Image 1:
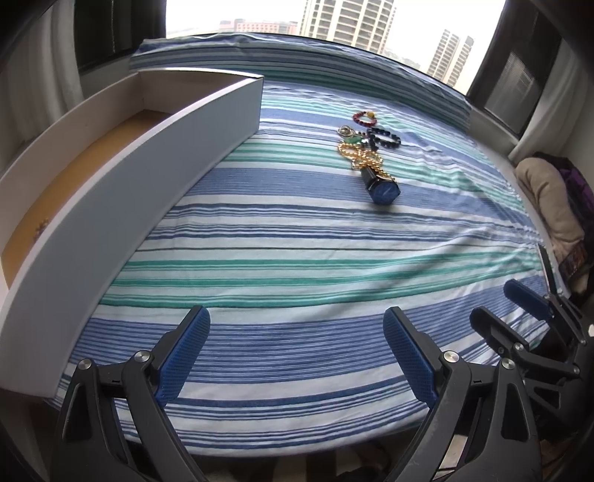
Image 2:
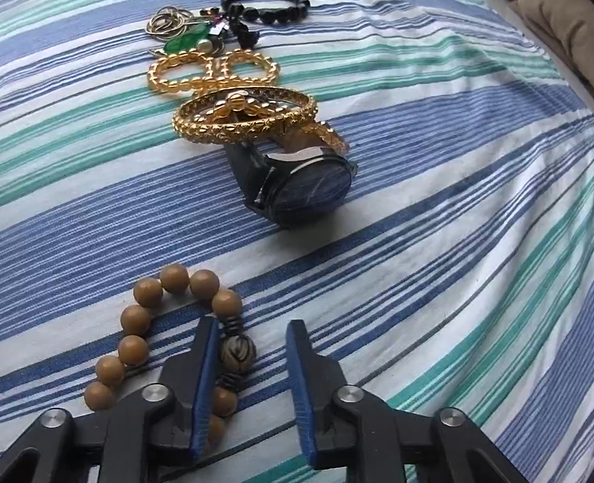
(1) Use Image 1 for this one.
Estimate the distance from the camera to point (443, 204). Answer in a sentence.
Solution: The depth is 32.9 cm.
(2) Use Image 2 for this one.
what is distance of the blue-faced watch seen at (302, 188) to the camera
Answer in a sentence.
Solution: I'd say 12.9 cm.
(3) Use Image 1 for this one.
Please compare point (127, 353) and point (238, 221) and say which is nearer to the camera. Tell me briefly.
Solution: Point (127, 353).
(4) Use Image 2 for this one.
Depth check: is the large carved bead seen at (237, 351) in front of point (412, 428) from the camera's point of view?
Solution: No.
